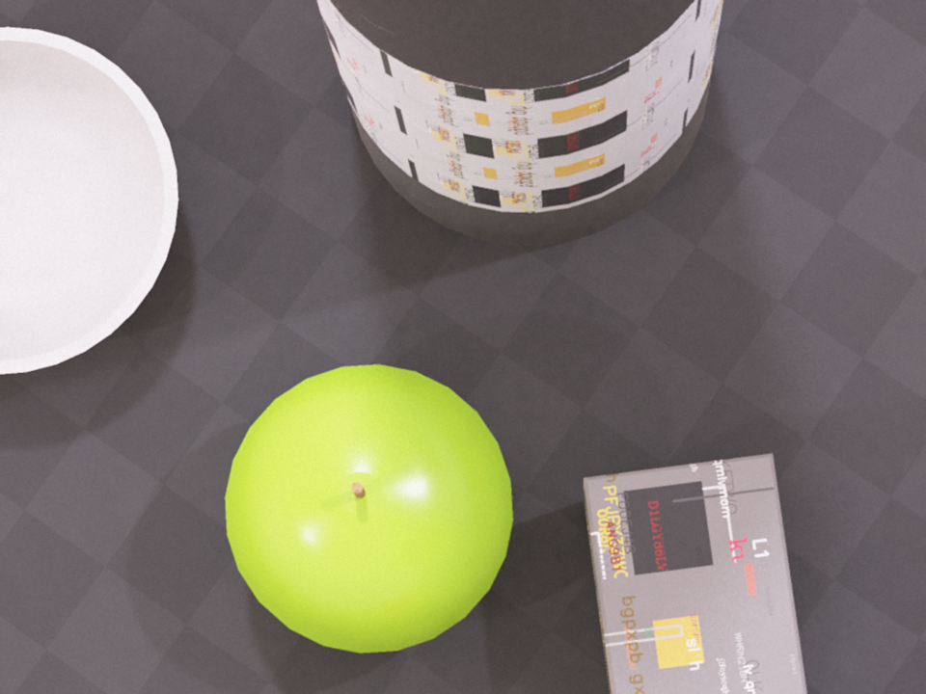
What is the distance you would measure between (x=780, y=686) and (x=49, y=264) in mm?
204

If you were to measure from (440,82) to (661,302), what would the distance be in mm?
160

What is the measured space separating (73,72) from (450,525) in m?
0.15

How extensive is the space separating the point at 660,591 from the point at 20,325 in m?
0.17

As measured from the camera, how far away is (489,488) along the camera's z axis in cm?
71.0

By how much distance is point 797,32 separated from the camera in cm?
77.2

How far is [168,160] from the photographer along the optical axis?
2.438 ft

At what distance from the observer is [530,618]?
751mm

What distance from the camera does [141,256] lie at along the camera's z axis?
753mm

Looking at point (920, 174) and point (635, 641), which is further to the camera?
point (920, 174)

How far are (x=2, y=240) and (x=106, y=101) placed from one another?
0.141ft

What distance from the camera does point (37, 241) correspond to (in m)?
0.77

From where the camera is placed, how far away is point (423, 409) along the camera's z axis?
70.8 centimetres

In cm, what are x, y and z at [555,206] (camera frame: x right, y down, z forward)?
(2.1, -3.2, 72.3)

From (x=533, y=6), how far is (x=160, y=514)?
242mm

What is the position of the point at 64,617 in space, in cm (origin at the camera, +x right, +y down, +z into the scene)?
(-9.4, 6.4, 75.6)

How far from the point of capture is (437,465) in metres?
0.70

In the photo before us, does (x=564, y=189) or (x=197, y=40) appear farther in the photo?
(x=197, y=40)

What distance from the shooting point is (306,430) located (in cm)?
70.5

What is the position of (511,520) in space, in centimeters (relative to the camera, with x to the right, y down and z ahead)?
(1.1, 3.9, 72.4)
